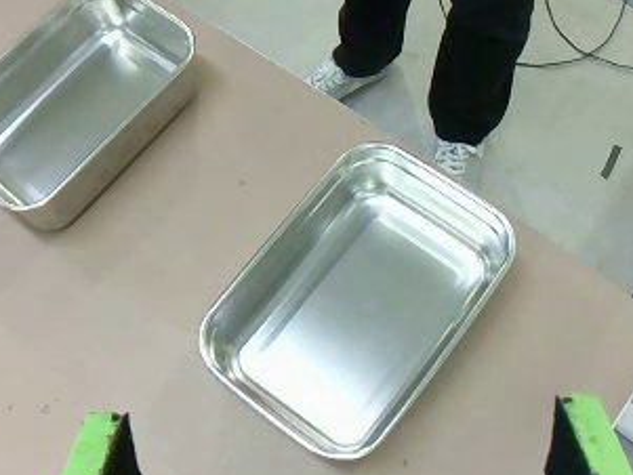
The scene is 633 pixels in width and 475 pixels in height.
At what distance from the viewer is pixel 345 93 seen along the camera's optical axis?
161.7 centimetres

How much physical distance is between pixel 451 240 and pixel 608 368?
13.8 centimetres

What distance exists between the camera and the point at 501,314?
493 mm

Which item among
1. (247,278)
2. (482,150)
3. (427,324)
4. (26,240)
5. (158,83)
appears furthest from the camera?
(482,150)

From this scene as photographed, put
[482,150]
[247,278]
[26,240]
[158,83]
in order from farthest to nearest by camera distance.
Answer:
[482,150] → [158,83] → [26,240] → [247,278]

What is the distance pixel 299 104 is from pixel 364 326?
0.587 ft

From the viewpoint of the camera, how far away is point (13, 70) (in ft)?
1.786

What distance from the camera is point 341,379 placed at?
0.480m

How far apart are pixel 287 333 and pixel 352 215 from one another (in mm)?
92

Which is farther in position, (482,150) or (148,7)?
(482,150)

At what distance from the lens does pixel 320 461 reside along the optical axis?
18.13 inches

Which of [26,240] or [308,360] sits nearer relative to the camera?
[308,360]

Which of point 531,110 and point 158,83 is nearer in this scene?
point 158,83

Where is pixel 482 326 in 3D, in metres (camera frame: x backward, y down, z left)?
(-0.491, 0.059, -0.110)

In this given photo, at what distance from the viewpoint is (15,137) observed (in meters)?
0.563

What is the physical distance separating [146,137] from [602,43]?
4.709 ft

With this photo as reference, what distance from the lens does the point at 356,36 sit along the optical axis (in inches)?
58.00

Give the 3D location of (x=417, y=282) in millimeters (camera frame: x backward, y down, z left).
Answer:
(-503, 30, -67)

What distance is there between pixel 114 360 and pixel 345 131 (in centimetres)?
23.2

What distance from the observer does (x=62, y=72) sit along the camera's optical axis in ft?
1.897

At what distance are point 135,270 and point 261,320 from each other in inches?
3.90

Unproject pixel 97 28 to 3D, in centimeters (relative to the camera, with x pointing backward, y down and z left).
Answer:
(-58.0, -16.9, 17.7)

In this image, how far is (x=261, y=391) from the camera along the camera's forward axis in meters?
0.475
